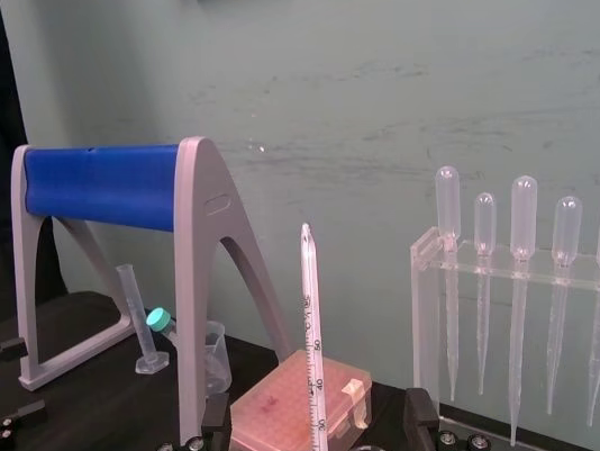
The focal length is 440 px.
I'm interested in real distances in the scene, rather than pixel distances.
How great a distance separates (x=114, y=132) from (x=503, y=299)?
0.895 metres

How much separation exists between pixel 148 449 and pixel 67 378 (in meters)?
0.191

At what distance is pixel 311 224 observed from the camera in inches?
30.68

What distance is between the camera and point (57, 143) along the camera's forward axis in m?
1.209

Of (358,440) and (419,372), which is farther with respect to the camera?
(358,440)

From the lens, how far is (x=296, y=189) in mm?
776

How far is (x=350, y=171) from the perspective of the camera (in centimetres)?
70.2

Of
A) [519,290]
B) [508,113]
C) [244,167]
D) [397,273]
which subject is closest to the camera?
[519,290]

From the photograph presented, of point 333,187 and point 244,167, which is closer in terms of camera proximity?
point 333,187

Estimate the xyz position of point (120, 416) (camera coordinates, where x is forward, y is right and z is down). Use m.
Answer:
(0.455, -0.191, 0.204)

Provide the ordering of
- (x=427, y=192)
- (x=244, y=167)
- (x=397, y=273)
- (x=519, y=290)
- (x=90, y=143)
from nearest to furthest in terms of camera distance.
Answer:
(x=519, y=290)
(x=427, y=192)
(x=397, y=273)
(x=244, y=167)
(x=90, y=143)

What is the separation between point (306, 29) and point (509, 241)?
41.6 cm

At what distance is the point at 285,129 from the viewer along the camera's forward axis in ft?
2.458

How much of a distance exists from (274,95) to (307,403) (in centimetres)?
52.6

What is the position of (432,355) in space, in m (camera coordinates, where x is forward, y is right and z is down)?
(0.360, 0.108, 0.107)

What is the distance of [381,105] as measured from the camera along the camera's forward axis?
638 millimetres

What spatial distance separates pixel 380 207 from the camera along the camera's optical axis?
27.17 inches

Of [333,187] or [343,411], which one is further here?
[333,187]

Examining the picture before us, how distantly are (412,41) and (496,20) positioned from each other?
101 millimetres

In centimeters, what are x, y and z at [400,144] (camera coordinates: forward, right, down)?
(64.0, 14.3, -11.5)

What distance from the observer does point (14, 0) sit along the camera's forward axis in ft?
3.589

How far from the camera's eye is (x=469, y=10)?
1.762 ft

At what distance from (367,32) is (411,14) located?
0.210 ft
